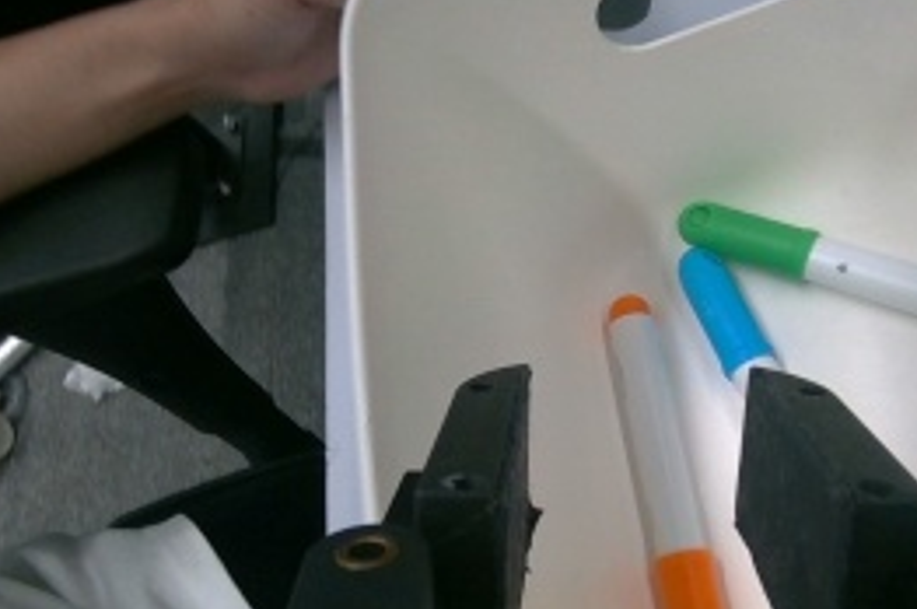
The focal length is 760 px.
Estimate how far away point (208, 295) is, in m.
1.26
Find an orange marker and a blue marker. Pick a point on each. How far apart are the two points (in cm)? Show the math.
Orange marker: pixel (673, 523), depth ≈ 22.4 cm
Blue marker: pixel (722, 306), depth ≈ 24.6 cm
Offset in the image plane ≈ 6.8 cm
Depth offset = 24.6 − 22.4 = 2.2 cm
Distance = √(offset in the image plane² + depth offset²) = √(6.8² + 2.2²) = 7.1 cm
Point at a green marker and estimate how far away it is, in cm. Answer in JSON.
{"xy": [897, 285], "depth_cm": 23.4}
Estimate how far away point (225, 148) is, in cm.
133.2
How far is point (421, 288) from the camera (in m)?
0.15
